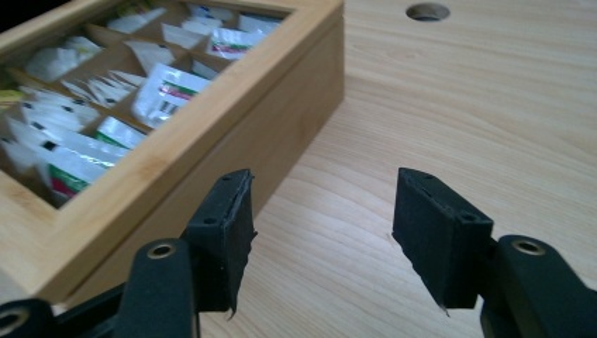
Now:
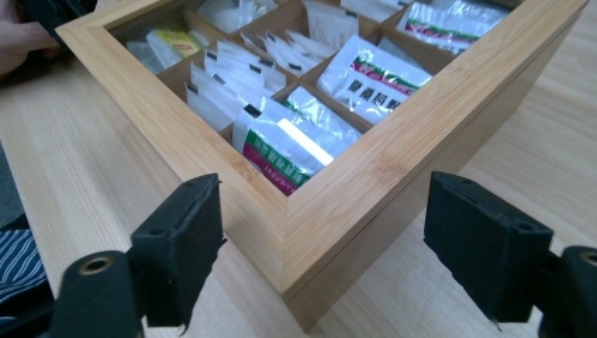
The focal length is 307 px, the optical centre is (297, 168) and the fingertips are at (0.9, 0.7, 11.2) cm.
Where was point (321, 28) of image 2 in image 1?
[150, 63]
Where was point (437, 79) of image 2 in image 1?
[210, 85]
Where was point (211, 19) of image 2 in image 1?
[42, 72]
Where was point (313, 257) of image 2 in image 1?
[69, 255]
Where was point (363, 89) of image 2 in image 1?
[171, 107]
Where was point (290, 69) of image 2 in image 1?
[105, 103]
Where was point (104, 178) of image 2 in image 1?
out of view
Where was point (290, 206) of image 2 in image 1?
[58, 217]
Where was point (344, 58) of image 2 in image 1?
[152, 84]
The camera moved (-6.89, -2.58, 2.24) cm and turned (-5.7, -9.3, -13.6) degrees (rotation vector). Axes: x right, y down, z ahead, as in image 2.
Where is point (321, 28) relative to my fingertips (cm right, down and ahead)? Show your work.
Same point in image 1: (150, 63)
Lens distortion: small
Corrected for the turn = (150, 63) rotated by (5.7, 9.3, 13.6) degrees = (233, 9)
Parallax in x = 233 - 321 = -88 px
Pixels from centre = 233 - 297 = -64 px
Depth = (focal length · move right - pixels from centre · move ahead) / parallax = (307 · (-6.89) - (-64) · 2.24) / (-88) = (-2115.23 - (-143.36)) / (-88) = -1971.87 / (-88) = 22.4 cm
Right of the camera = (x - centre x) · depth / focal length = (321 - 297) · 22.4 / 307 = 1.8 cm
Down from the camera = (y - centre y) · depth / focal length = (28 - 168) · 22.4 / 307 = -10.2 cm
From the fingertips = (right, down, depth) - fingertips = (1.8, -10.2, 22.4) - (0.9, 0.7, 11.2) = (0.9, -10.9, 11.2) cm
Between the fingers? no
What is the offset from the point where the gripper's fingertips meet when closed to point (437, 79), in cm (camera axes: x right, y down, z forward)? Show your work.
Same point in image 1: (210, 85)
Lens distortion: small
Corrected for the turn = (210, 85) rotated by (5.7, 9.3, 13.6) degrees = (285, 42)
Parallax in x = 285 - 437 = -152 px
Pixels from centre = 285 - 297 = -12 px
Depth = (focal length · move right - pixels from centre · move ahead) / parallax = (307 · (-6.89) - (-12) · 2.24) / (-152) = (-2115.23 - (-26.88)) / (-152) = -2088.35 / (-152) = 13.7 cm
Right of the camera = (x - centre x) · depth / focal length = (437 - 297) · 13.7 / 307 = 6.2 cm
Down from the camera = (y - centre y) · depth / focal length = (79 - 168) · 13.7 / 307 = -4.0 cm
From the fingertips = (right, down, depth) - fingertips = (6.2, -4.0, 13.7) - (0.9, 0.7, 11.2) = (5.3, -4.7, 2.5) cm
Between the fingers? no
